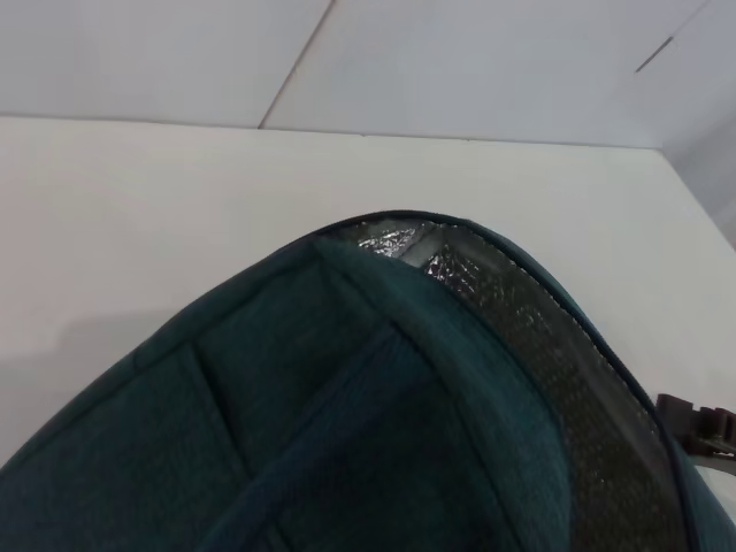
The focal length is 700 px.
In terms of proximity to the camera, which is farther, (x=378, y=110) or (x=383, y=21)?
(x=378, y=110)

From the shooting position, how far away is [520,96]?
0.64 m

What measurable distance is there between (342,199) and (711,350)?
413 millimetres

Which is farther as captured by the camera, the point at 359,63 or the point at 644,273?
the point at 644,273

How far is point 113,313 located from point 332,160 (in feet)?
0.76

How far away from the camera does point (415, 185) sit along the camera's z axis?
1.903 feet

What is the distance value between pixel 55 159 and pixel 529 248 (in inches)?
15.42

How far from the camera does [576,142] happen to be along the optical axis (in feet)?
2.55

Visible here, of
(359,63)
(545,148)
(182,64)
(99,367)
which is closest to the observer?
(99,367)

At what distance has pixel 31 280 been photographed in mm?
352

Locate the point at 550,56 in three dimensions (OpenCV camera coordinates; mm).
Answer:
(162, -190, 603)

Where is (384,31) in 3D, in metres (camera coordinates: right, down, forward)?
(0.016, -0.170, 0.483)

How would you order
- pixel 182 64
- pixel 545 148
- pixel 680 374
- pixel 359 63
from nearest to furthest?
pixel 182 64, pixel 359 63, pixel 680 374, pixel 545 148

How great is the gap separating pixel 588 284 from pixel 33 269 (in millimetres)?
465

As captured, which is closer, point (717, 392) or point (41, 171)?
point (41, 171)

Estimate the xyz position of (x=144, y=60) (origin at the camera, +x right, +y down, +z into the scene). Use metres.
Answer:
(-0.127, -0.129, 0.415)

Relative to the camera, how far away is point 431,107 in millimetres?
592

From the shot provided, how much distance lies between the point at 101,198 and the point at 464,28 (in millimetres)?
287

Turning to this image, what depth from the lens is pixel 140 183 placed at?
1.397 feet

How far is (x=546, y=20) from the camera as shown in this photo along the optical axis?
1.816ft

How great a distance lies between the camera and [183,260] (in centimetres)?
41.0

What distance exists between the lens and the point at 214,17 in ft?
1.34

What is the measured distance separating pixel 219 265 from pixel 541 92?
0.38m
